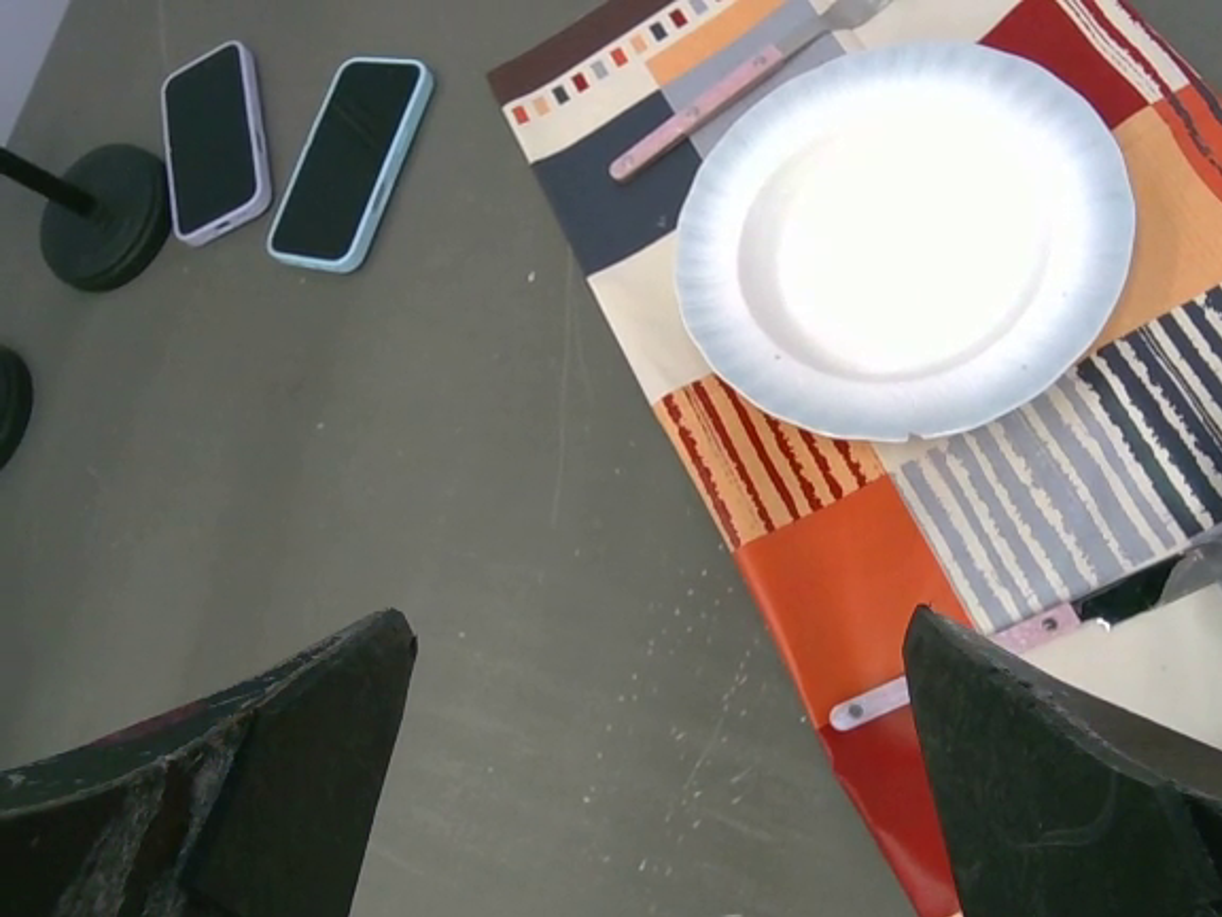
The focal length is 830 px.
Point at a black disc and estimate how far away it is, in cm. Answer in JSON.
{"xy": [100, 253], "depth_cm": 58.2}
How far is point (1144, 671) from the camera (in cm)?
34.8
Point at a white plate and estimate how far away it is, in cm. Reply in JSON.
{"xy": [906, 232], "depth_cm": 40.8}
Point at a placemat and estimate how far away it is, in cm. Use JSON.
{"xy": [991, 525], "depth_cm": 38.1}
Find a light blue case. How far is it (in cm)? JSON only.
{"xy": [421, 94], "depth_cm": 53.8}
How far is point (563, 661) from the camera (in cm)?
43.0
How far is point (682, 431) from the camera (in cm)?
43.0
